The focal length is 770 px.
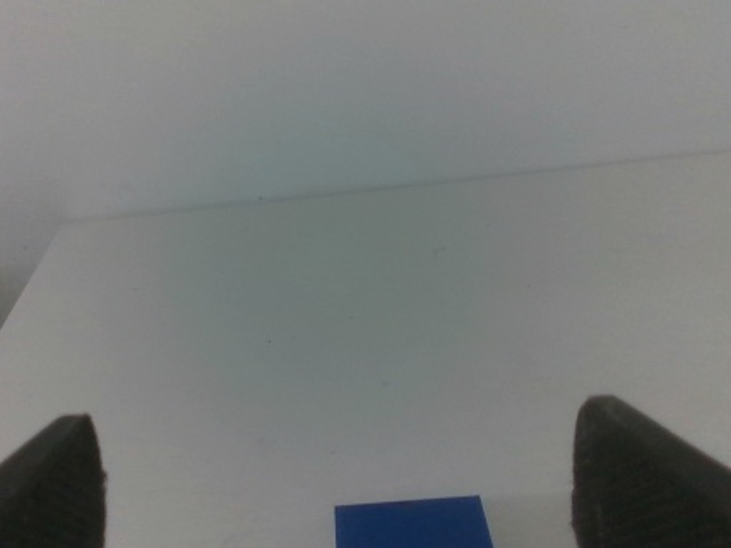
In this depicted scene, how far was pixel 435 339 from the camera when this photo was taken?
0.45 m

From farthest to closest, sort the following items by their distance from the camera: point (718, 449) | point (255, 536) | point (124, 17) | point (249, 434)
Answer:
point (124, 17)
point (249, 434)
point (718, 449)
point (255, 536)

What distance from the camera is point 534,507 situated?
33.4cm

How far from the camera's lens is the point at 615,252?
51.5cm

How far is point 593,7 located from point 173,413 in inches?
15.97

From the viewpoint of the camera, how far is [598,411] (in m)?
0.11

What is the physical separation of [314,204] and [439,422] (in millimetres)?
280

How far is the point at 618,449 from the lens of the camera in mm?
105

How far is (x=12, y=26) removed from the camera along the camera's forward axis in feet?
1.78

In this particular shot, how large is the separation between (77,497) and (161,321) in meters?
0.39

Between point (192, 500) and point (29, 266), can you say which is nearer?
point (192, 500)

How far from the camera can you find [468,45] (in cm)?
57.2

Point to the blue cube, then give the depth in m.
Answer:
(415, 535), 0.257 m

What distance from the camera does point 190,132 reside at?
0.59 meters

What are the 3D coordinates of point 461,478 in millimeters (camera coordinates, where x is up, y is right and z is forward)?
(-92, 43, 352)

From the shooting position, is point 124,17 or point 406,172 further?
point 406,172

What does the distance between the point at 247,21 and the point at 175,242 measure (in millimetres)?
172

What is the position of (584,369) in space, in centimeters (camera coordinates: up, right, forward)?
(-4.9, 11.4, 41.3)
